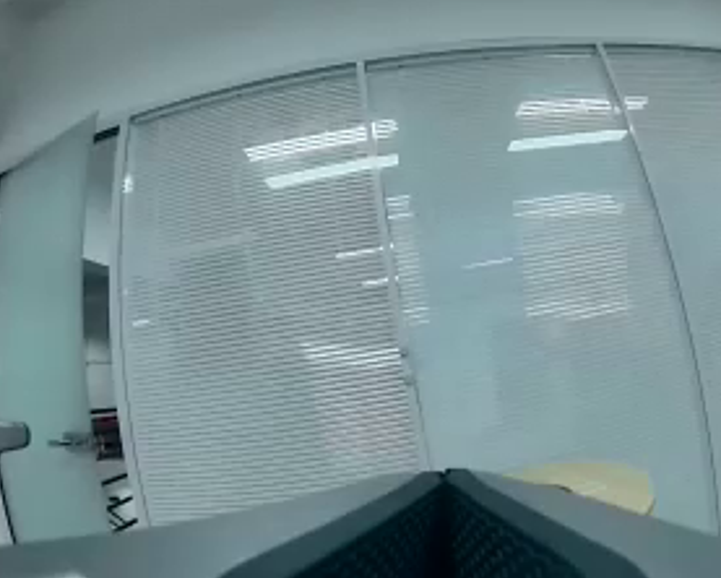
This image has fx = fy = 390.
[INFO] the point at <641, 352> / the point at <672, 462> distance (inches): 18.3
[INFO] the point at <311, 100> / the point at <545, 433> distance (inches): 66.0
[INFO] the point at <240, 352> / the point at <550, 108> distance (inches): 64.2
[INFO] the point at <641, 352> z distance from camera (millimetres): 1242
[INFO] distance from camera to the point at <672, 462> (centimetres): 114.6
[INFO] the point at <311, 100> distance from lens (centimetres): 166.1
